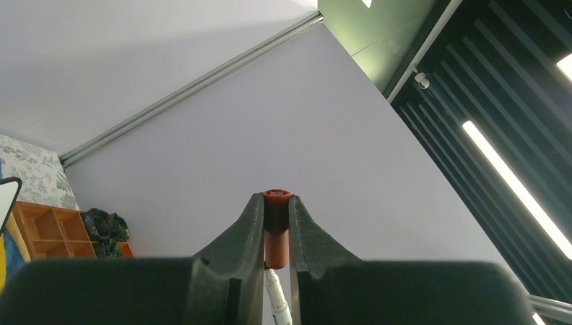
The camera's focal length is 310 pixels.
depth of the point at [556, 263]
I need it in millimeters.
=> 2339mm
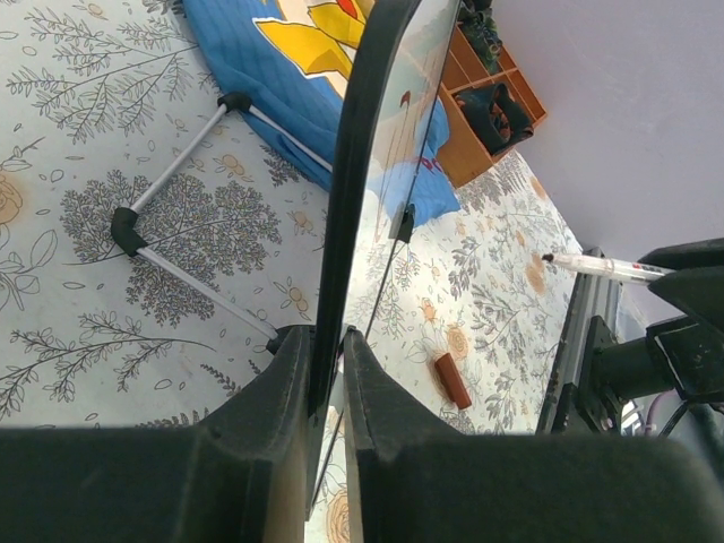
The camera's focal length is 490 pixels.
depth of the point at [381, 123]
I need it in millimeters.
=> 100mm
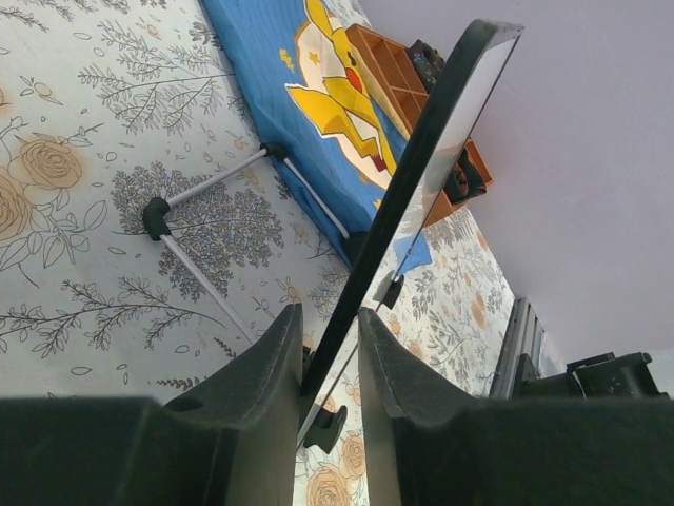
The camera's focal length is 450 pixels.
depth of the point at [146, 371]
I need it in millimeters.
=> 213mm
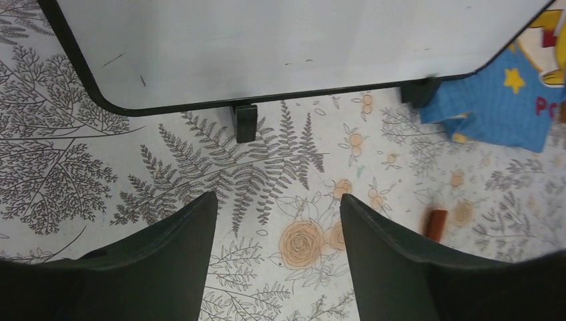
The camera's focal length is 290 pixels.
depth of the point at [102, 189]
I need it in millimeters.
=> 179mm
